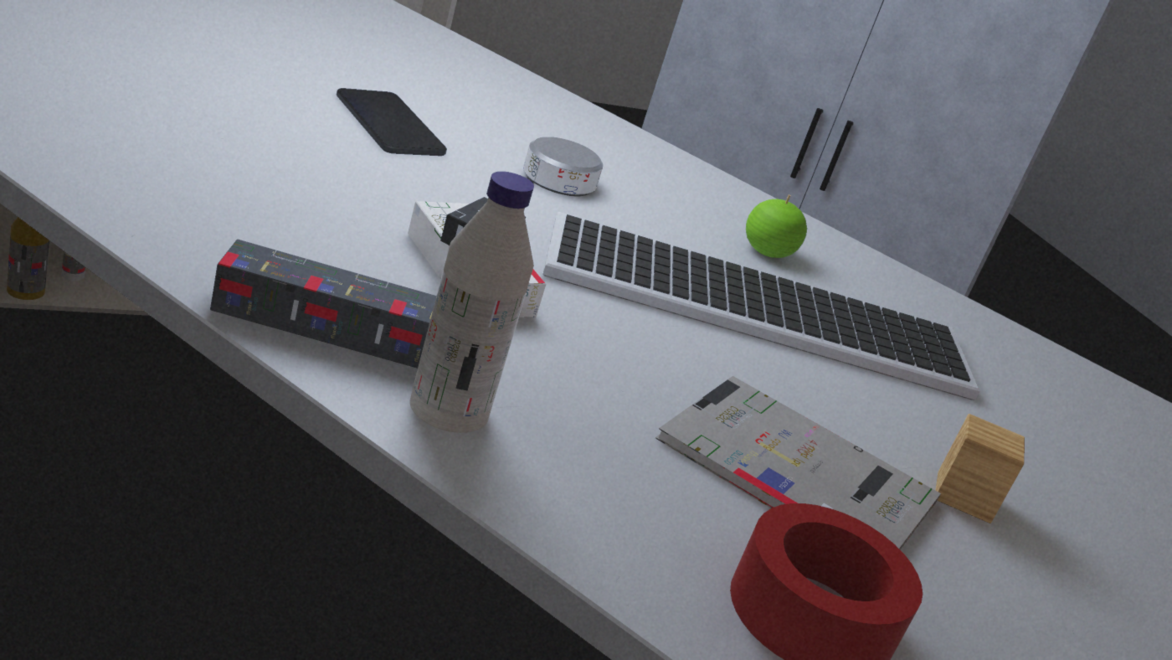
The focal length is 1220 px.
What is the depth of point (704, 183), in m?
1.49
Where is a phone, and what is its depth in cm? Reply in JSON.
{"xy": [391, 122], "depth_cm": 134.8}
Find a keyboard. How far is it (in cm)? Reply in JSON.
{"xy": [758, 304], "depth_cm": 118.7}
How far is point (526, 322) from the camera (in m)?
1.06
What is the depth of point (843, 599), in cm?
76.5
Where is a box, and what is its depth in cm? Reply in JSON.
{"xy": [322, 302], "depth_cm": 92.4}
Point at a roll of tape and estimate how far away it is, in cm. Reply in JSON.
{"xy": [835, 564], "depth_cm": 84.6}
